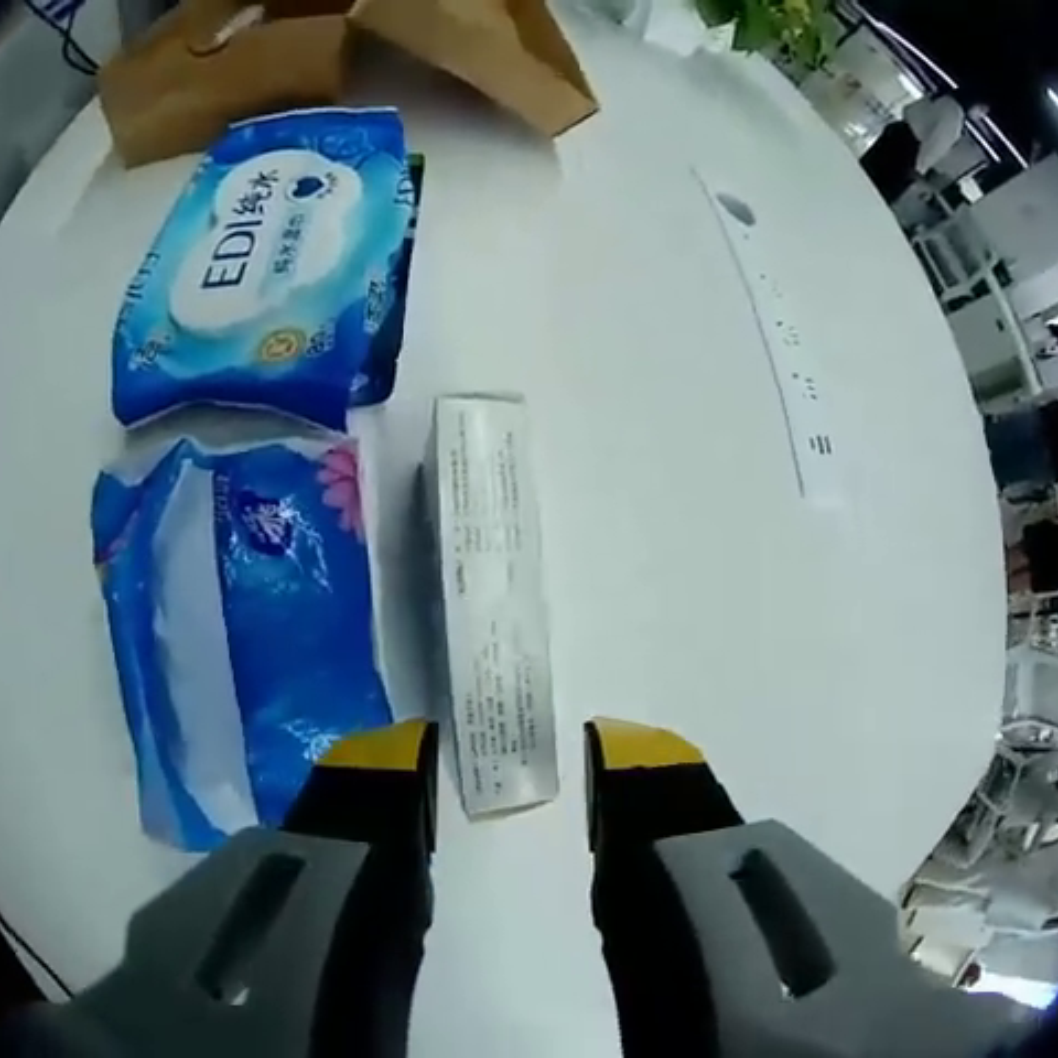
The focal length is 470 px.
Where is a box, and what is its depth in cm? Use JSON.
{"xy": [481, 501], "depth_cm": 12.1}
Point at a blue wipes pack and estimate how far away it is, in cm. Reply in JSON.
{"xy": [228, 549], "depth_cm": 10.4}
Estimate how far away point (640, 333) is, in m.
0.226
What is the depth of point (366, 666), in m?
0.126
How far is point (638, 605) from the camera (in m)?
0.199
